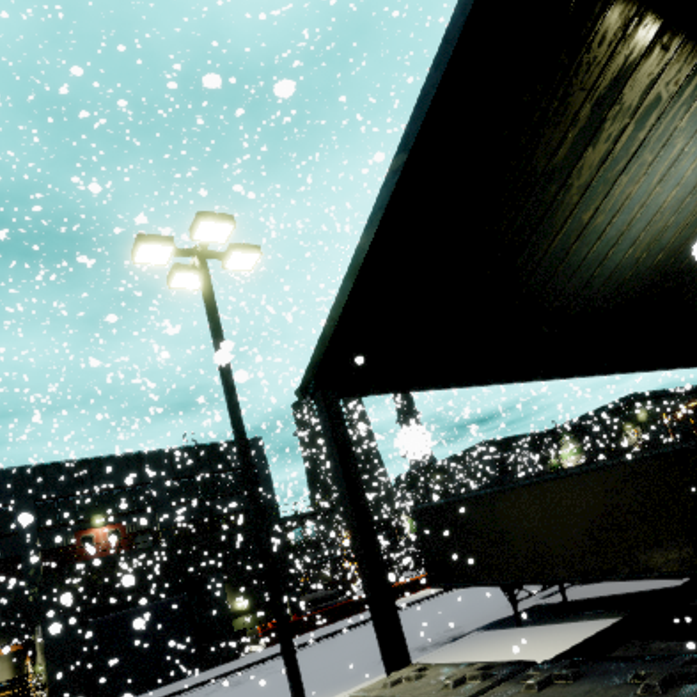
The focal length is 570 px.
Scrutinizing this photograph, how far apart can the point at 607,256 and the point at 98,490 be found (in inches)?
1460

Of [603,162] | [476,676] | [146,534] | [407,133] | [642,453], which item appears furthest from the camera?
[146,534]

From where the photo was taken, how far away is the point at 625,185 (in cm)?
766

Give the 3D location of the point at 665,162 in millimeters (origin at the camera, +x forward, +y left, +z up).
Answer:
(7696, -4422, 2553)

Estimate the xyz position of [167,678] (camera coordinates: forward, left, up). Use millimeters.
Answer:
(29582, 9401, -17490)

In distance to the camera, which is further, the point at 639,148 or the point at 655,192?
the point at 655,192

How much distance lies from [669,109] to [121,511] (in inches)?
1596

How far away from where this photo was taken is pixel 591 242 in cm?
822

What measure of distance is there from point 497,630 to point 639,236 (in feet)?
40.1

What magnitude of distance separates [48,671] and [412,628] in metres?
17.6

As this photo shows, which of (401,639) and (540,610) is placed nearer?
(401,639)

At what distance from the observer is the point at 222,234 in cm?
1159

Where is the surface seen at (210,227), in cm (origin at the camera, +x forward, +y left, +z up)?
(1130, 253, 222)

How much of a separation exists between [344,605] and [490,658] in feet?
81.6

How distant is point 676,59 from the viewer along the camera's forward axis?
21.3ft

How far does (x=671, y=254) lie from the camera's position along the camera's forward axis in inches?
373

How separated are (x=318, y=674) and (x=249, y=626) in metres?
22.9

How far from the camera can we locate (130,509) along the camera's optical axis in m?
40.0

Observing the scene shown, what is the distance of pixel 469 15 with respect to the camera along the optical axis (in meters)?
5.18

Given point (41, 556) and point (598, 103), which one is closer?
point (598, 103)

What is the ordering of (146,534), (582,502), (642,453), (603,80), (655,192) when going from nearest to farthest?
(603,80) < (655,192) < (642,453) < (582,502) < (146,534)

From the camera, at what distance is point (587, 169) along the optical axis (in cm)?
712

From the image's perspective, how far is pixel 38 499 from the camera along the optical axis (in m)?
37.8
